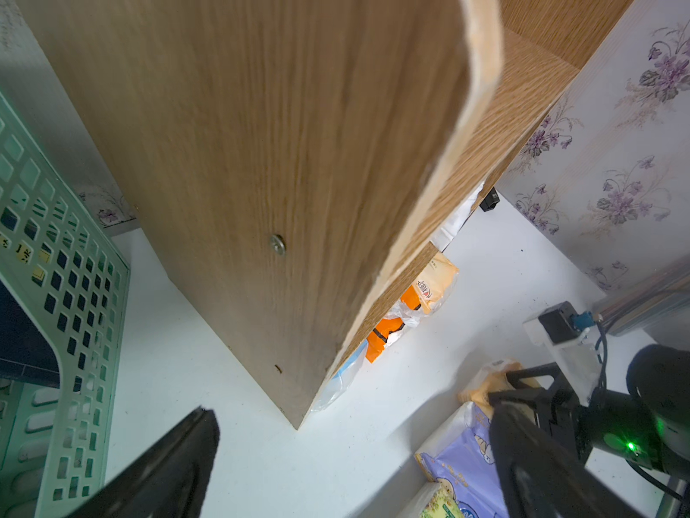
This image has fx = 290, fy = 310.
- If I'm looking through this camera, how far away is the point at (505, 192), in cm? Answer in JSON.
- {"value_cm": 75.2}
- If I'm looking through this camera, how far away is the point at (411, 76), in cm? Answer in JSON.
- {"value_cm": 4.3}
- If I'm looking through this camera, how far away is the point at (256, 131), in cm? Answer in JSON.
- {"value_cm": 7.8}
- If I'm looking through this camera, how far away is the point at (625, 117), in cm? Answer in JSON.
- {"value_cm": 51.6}
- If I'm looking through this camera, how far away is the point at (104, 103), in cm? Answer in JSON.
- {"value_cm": 15.4}
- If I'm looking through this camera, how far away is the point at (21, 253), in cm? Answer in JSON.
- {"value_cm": 22.8}
